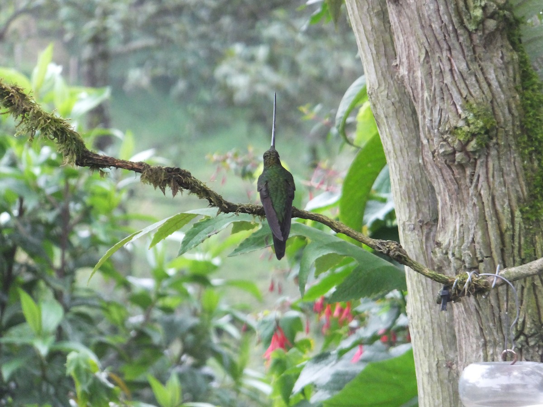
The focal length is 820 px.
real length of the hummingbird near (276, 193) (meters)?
0.175 meters
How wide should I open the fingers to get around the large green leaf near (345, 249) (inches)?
2.5 inches
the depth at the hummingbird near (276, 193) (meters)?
0.876 meters
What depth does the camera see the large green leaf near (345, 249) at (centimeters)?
99.3 centimeters
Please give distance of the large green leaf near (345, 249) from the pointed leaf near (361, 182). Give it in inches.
8.6 inches
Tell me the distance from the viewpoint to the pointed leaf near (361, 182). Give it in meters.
1.189 meters
